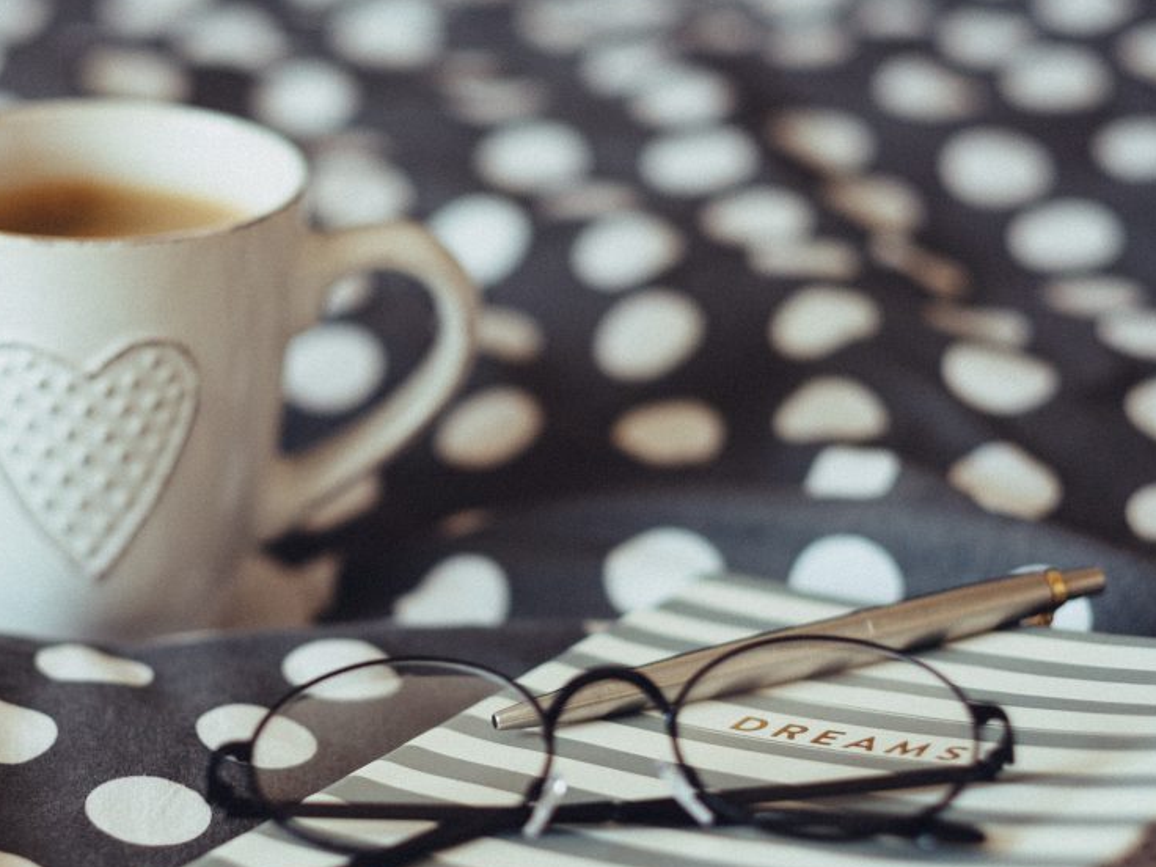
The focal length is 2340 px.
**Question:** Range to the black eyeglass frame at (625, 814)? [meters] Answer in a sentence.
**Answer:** From the viewpoint of this photo, the black eyeglass frame at (625, 814) is 0.375 m away.

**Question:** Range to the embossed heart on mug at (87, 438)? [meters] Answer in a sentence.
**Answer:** From the viewpoint of this photo, the embossed heart on mug at (87, 438) is 0.446 m away.

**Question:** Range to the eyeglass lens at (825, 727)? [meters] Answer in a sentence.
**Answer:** From the viewpoint of this photo, the eyeglass lens at (825, 727) is 0.400 m away.

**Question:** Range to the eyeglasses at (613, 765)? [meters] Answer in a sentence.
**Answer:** From the viewpoint of this photo, the eyeglasses at (613, 765) is 0.391 m away.

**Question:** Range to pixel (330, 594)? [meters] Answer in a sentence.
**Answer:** From the viewpoint of this photo, pixel (330, 594) is 0.528 m away.

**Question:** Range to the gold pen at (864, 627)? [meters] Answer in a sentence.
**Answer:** From the viewpoint of this photo, the gold pen at (864, 627) is 0.421 m away.

